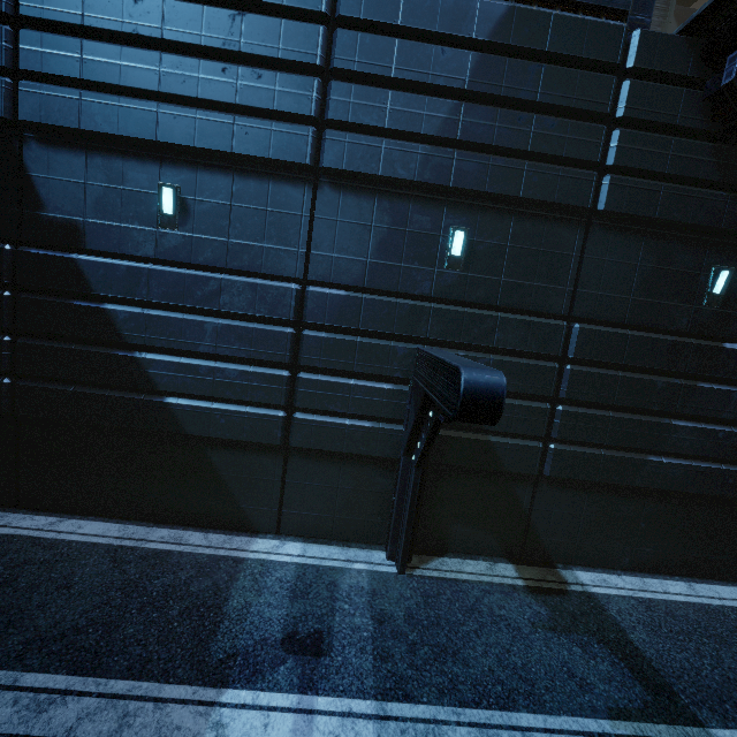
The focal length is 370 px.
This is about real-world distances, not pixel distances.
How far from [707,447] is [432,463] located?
6503 millimetres

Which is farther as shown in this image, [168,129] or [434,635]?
[168,129]

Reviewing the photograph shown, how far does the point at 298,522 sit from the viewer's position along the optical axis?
8.80 metres

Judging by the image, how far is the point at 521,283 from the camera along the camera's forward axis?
823cm

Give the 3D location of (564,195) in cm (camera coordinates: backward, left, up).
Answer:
(-780, -415, 367)

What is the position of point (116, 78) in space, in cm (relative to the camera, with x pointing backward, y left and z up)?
(-722, 493, 567)

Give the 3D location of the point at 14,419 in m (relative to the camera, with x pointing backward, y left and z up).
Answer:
(-8.25, 7.93, -1.15)

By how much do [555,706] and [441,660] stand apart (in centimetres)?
173

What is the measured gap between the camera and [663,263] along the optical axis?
325 inches

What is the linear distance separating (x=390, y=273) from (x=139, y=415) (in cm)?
635

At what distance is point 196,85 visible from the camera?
7.28 meters

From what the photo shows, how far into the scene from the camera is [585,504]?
8992 mm

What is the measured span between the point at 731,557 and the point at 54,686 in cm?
1410

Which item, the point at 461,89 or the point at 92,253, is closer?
the point at 461,89

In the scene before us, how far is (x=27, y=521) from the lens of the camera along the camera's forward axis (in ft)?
26.8

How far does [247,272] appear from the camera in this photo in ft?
26.9

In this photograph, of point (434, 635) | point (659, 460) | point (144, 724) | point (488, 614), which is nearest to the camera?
point (144, 724)

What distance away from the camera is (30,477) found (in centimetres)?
844

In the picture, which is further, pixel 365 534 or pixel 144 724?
pixel 365 534

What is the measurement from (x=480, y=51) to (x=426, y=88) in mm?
1369

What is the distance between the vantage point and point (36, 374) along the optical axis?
7.93 meters

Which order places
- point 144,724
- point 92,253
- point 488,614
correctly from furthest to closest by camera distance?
point 92,253, point 488,614, point 144,724

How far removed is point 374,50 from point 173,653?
1122 centimetres
